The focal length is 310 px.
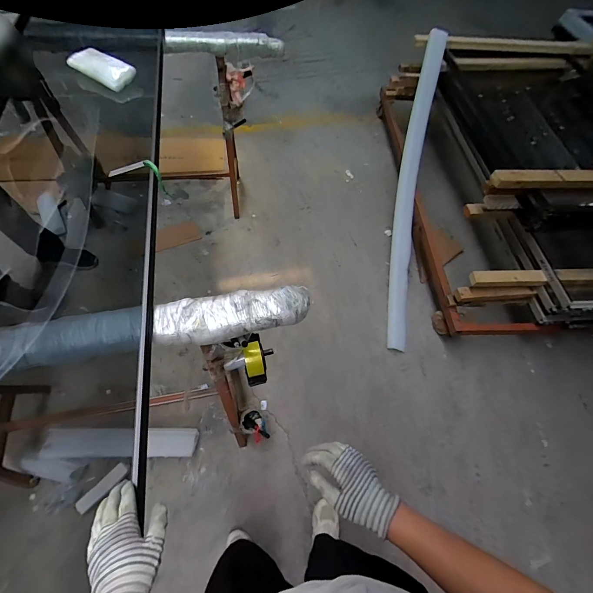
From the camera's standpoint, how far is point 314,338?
4.957 feet

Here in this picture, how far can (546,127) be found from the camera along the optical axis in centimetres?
159.9

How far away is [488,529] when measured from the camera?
1.219m

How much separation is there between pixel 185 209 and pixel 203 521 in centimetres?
160.8

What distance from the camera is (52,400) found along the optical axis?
133.5 centimetres

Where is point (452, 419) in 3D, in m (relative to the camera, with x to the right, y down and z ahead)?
(0.715, 0.566, 1.419)

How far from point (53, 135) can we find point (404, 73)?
1.872m

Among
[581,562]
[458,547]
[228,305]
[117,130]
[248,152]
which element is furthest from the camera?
[248,152]

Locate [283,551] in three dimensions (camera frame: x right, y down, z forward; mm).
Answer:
(-47, 927, 1126)

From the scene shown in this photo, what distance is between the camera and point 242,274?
5.596 ft

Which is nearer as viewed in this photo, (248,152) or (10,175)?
(10,175)

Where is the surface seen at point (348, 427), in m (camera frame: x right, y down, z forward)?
(0.233, 0.587, 1.388)

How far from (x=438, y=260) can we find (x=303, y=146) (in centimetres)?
124.9

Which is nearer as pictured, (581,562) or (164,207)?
(581,562)

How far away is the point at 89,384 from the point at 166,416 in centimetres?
35.9

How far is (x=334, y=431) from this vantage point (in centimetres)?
133.3

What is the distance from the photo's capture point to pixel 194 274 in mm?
1686

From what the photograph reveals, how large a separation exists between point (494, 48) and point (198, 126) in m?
1.814

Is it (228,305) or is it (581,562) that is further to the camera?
(581,562)

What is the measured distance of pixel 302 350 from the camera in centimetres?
149.0

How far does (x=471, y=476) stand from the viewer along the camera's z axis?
127.8 centimetres

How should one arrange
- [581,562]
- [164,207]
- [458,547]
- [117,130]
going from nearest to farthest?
[458,547]
[581,562]
[117,130]
[164,207]

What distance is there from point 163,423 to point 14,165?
4.001 feet
